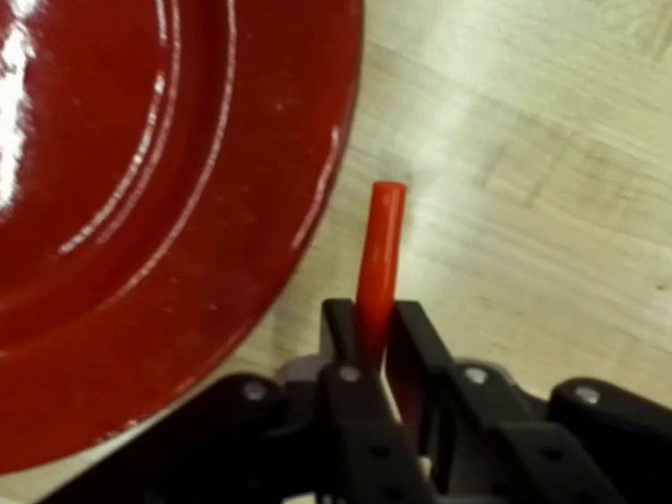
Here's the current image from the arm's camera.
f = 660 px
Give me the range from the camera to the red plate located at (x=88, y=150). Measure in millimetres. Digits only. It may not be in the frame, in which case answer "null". 187
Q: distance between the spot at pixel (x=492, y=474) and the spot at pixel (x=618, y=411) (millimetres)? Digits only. 29
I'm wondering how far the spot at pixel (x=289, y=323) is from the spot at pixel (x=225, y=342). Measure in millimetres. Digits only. 32
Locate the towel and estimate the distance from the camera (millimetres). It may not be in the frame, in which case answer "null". null
